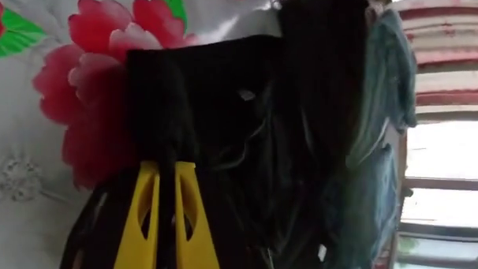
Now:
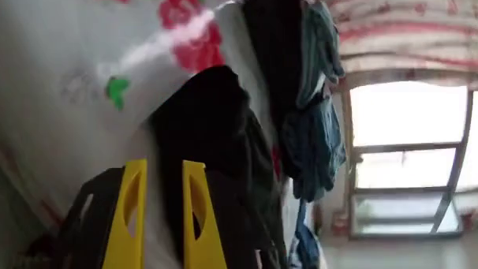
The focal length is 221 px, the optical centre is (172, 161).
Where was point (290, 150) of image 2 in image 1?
[330, 221]
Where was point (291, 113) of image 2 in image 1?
[337, 176]
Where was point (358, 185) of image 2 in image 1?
[404, 219]
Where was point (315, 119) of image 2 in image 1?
[369, 187]
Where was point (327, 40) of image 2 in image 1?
[402, 75]
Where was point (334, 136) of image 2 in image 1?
[387, 206]
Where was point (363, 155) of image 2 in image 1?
[413, 189]
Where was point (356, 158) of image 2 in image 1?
[406, 191]
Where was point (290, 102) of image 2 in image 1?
[338, 157]
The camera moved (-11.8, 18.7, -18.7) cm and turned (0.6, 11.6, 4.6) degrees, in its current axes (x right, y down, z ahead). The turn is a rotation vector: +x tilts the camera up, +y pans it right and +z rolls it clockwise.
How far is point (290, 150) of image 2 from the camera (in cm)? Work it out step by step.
Match in image 1: (330, 221)
Lens distortion: too large to triangulate
Depth by eye ≈ 80.7 cm
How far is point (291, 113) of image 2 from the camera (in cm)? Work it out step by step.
Match in image 1: (337, 176)
Lens distortion: too large to triangulate
Depth by eye ≈ 76.7 cm
